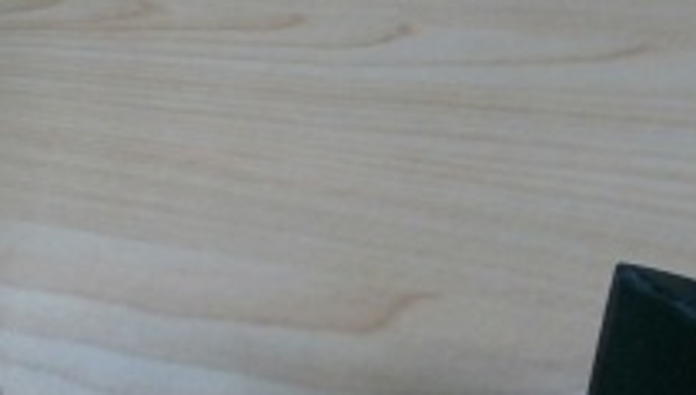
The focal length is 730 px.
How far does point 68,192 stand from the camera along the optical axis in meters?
0.182

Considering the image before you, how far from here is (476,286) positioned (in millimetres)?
166

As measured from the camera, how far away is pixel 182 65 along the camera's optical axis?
0.713 ft

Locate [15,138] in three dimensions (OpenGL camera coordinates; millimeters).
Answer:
(-93, 17, -195)

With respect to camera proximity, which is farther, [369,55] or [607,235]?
[369,55]

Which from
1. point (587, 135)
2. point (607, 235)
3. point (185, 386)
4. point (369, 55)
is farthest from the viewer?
point (369, 55)

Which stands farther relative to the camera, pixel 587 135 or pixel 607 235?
pixel 587 135

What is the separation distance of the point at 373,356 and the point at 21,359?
0.076 m

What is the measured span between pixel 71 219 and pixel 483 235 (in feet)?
0.327

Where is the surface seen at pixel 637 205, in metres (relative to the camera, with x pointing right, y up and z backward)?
(0.066, -0.003, -0.183)

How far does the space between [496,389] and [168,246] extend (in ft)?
0.263

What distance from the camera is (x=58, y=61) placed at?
218 mm

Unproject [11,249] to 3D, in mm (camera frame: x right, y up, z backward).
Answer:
(-82, -12, -168)

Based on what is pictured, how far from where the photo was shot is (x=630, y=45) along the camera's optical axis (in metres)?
0.224

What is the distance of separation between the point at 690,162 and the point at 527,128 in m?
0.038

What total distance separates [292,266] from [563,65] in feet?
0.330

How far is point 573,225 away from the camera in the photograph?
0.179 m

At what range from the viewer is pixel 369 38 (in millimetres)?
226

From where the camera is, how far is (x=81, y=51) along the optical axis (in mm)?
221

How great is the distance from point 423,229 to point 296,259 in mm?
31

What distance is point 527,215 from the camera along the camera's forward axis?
18.1 cm

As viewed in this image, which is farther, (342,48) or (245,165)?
(342,48)

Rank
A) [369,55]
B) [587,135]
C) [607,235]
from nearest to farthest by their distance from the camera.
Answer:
[607,235]
[587,135]
[369,55]
